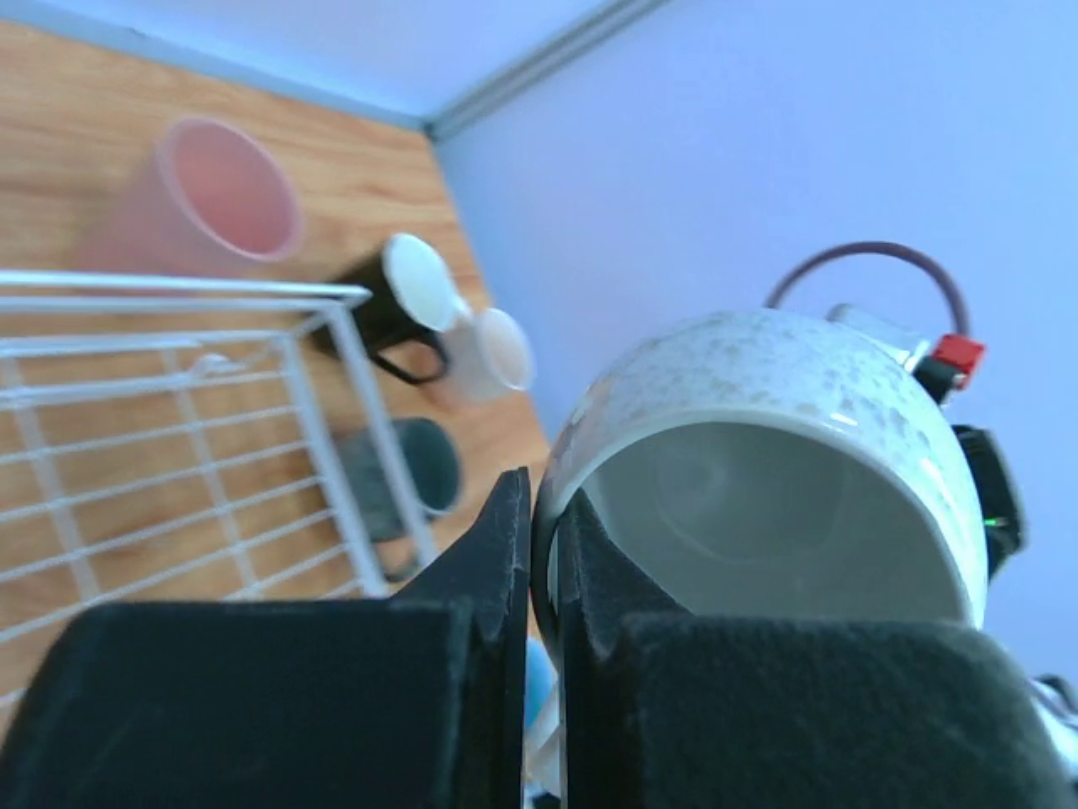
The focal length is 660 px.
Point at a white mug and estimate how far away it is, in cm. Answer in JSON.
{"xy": [758, 455], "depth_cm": 16.1}
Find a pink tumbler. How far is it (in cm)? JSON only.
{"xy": [165, 219], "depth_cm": 35.0}
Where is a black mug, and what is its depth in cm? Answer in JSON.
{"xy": [413, 304], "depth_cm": 52.1}
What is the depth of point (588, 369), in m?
0.90
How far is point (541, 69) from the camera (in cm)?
82.0
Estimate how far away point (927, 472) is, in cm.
11.0
